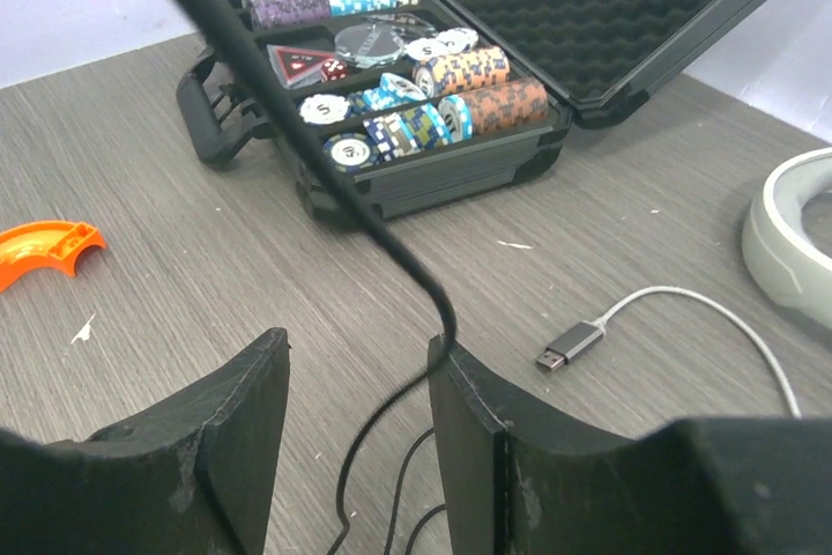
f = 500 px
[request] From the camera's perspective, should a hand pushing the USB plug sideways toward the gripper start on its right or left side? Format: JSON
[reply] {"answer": "right"}
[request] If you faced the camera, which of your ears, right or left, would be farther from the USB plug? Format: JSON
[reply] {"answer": "right"}
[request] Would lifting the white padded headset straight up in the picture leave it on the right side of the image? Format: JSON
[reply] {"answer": "yes"}
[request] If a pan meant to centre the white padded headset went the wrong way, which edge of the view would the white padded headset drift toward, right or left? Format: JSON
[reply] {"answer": "right"}
